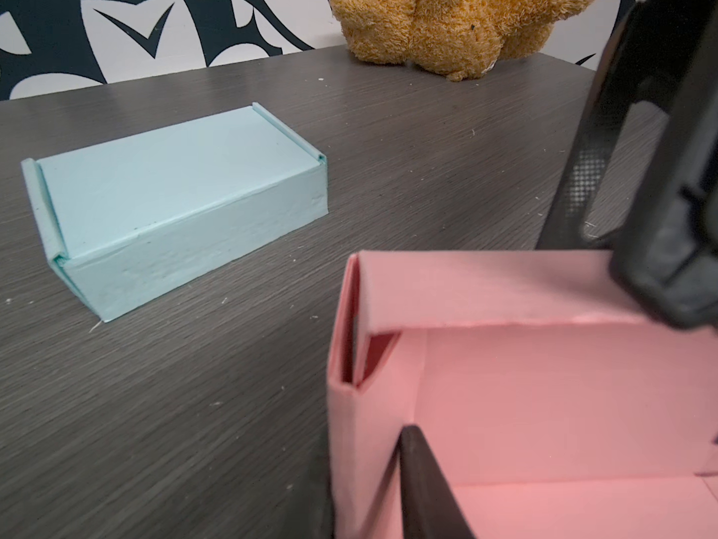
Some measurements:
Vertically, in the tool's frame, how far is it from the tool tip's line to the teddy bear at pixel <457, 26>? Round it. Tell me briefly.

Should be 14 centimetres up.

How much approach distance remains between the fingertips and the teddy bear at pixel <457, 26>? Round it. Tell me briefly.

Something like 41 centimetres.

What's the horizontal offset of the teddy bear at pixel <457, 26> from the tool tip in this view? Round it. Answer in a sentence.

It's 11 centimetres to the right.

